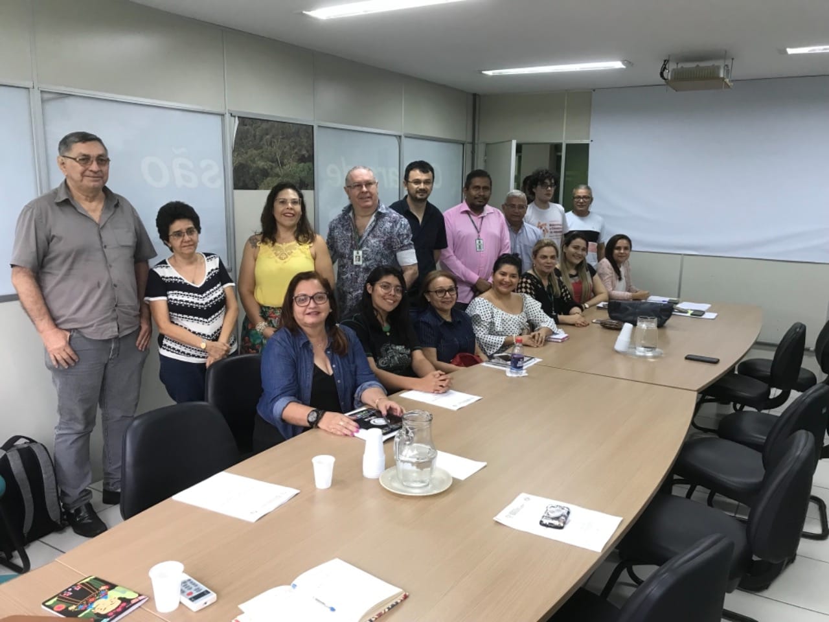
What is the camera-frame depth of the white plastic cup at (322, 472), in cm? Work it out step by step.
Edges: (323, 454), (323, 489)
Physical size parallel to the image plane ≈ 10.5 cm
Apparent size = 489 − 454 = 35 px
Focal length ≈ 630 px
Depth = focal length × physical size / apparent size = 630 × 10.5 / 35 = 189.0 cm
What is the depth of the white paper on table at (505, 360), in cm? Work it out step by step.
Edges: (484, 361), (539, 361)
Physical size parallel to the image plane ≈ 29.7 cm
Apparent size = 539 − 484 = 55 px
Depth = focal length × physical size / apparent size = 630 × 29.7 / 55 = 340.2 cm
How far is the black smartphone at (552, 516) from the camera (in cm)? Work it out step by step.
Edges: (540, 517), (569, 517)
Physical size parallel to the image plane ≈ 7.8 cm
Apparent size = 569 − 540 = 29 px
Depth = focal length × physical size / apparent size = 630 × 7.8 / 29 = 169.4 cm
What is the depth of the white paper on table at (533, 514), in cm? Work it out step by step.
Edges: (504, 508), (612, 537)
Physical size parallel to the image plane ≈ 30.2 cm
Apparent size = √((612 − 504)² + (537 − 508)²) = 112 px
Depth = focal length × physical size / apparent size = 630 × 30.2 / 112 = 169.9 cm
